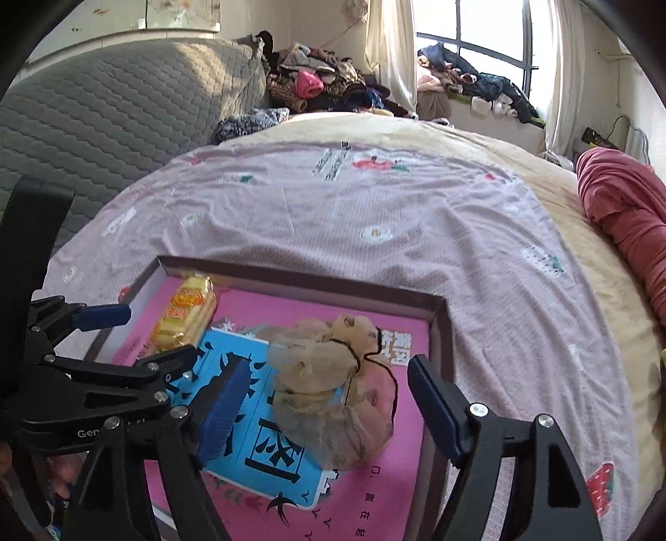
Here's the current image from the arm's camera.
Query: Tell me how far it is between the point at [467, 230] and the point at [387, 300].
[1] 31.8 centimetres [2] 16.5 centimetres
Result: 2
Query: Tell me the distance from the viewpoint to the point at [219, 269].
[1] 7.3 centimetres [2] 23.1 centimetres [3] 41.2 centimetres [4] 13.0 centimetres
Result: 2
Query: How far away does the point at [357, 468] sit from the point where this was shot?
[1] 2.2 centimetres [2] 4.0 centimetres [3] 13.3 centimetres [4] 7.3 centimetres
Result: 3
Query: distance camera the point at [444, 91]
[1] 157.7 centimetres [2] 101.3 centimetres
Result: 1
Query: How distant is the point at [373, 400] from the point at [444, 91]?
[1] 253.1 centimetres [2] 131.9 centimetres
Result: 1
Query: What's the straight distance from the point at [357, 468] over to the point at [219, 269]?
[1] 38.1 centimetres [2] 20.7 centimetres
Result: 2
